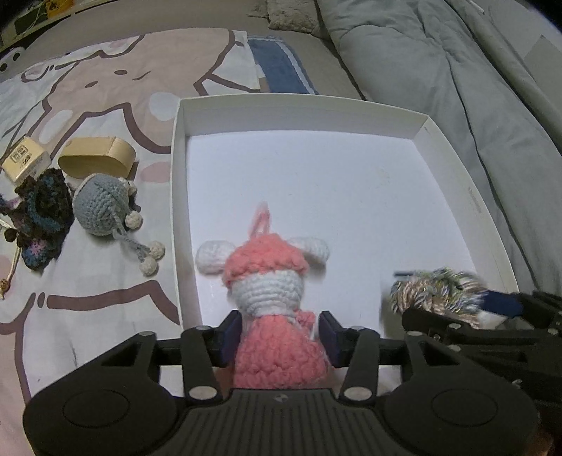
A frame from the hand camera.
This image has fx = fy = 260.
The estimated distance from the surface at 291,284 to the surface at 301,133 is 0.20 meters.
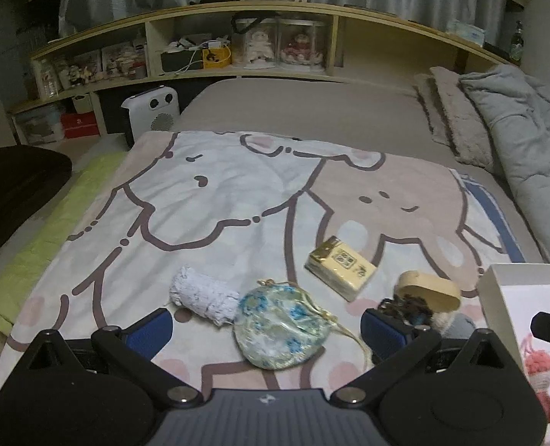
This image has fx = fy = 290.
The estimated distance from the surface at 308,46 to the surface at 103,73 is 0.93 meters.
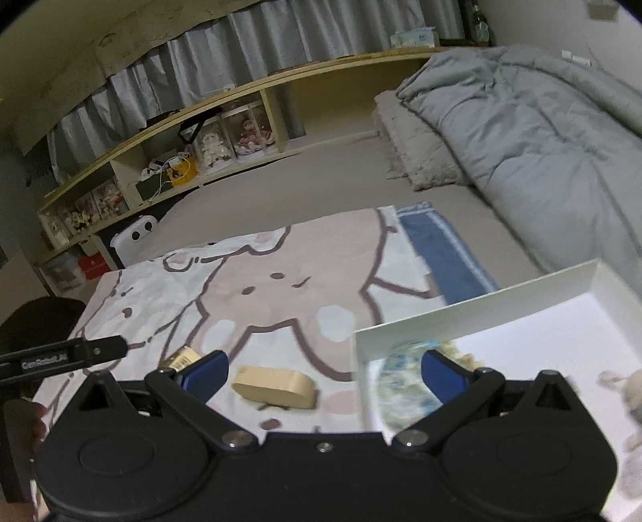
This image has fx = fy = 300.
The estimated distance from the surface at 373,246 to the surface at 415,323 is 0.19 meters.
